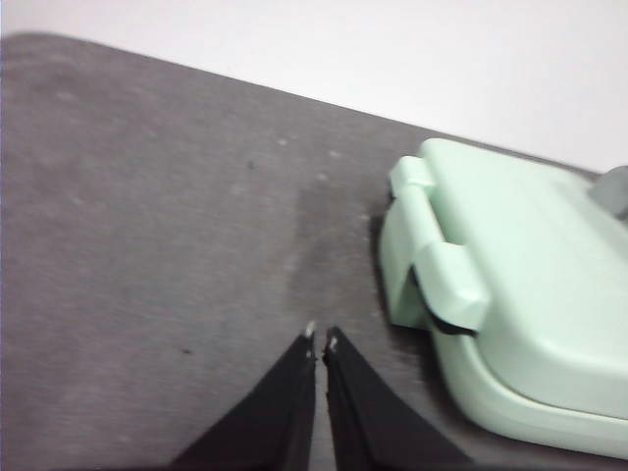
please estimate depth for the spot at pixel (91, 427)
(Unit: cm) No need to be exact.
20
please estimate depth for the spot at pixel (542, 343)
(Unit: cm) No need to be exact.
20
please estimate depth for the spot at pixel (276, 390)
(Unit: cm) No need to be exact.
9
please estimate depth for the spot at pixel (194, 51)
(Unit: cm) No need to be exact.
64
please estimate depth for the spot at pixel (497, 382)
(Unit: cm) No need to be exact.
22
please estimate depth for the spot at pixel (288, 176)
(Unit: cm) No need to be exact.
45
